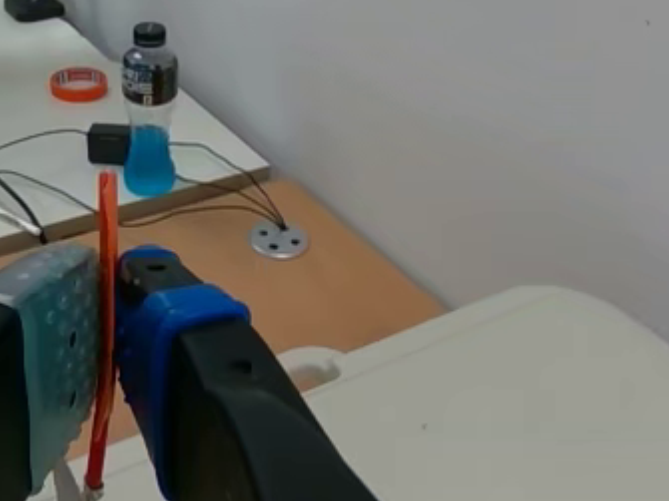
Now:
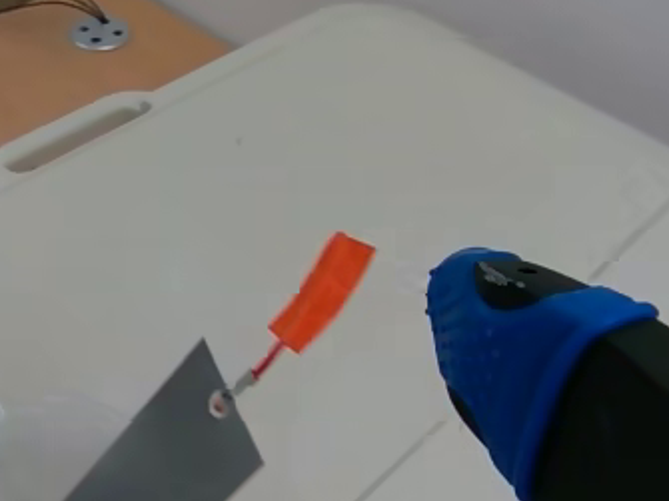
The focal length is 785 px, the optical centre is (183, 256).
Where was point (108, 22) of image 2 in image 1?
[287, 230]
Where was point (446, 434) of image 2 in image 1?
out of view
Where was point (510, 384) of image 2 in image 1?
on the gripper
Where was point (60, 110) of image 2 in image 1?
hidden
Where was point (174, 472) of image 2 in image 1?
out of view
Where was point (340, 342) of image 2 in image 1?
out of view
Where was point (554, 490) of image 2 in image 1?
on the gripper
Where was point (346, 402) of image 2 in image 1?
out of view
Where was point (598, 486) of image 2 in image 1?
on the gripper
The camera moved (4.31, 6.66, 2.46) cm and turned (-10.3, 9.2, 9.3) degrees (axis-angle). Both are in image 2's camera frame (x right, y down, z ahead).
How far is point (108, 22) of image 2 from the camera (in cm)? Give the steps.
Same point in image 1: (287, 230)
Lens distortion: small
Corrected for the turn = (287, 230) rotated by (10.3, -9.2, -9.3) degrees = (144, 81)
Shift in y = 81 - 22 = 59 px
Pixels from centre = 81 - 256 = -175 px
Depth = (focal length * move down - pixels from centre * move ahead) / shift = (785 * 6.66 - (-175) * 2.46) / 59 = (5228.1 - (-430.5)) / 59 = 5658.6 / 59 = 95.9 cm
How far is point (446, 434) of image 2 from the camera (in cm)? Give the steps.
Same point in image 1: out of view, so can't triangulate
Depth by eye ~ 35.3 cm
